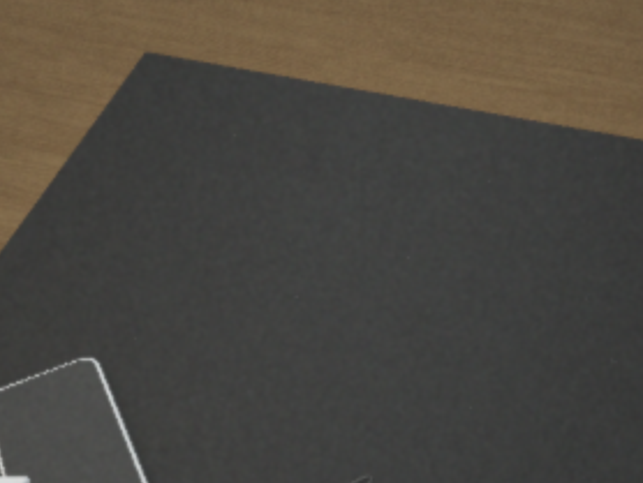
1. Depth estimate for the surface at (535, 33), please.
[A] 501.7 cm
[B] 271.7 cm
[B]
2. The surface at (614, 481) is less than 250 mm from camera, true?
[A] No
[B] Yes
[A]
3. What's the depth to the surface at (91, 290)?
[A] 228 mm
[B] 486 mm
[B]
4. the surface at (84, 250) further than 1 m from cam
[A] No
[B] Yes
[A]
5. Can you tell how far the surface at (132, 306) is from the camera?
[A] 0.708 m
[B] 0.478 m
[B]
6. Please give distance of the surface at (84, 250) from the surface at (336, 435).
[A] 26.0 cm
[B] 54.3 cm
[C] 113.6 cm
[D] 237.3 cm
[A]
